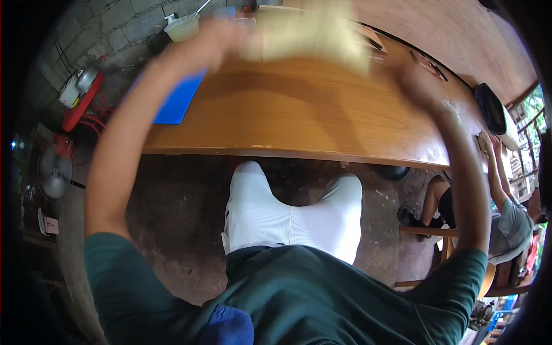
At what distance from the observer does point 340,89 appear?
434mm

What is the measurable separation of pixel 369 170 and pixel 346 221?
2.744 feet

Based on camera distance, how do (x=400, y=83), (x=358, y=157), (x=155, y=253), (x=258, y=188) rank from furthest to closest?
(x=155, y=253)
(x=258, y=188)
(x=358, y=157)
(x=400, y=83)

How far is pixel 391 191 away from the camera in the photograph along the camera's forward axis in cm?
119.8

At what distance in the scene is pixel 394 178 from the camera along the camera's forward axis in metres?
1.228

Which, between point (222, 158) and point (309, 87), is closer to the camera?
point (309, 87)

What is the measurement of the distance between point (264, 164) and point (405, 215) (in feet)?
3.766

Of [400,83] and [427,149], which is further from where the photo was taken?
[427,149]

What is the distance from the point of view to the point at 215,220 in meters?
1.048

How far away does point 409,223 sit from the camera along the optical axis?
3.648ft

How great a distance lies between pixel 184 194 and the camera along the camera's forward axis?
1104mm

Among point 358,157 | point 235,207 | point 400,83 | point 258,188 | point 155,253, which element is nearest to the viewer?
point 400,83

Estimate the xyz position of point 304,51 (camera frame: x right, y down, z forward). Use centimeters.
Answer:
(3.8, -22.9, 27.5)

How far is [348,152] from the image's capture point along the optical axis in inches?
16.42

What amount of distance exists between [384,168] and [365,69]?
114.8 centimetres

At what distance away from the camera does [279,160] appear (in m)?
1.157

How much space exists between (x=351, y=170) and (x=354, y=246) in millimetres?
752

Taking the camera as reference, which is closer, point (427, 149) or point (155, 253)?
point (427, 149)

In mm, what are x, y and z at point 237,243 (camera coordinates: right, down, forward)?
(-147, 221, 513)

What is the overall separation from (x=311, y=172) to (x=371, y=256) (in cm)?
76.0

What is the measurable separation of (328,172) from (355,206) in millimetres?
637

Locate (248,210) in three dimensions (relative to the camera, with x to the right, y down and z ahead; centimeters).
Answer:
(-11.7, 12.1, 56.6)

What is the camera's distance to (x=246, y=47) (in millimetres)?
234
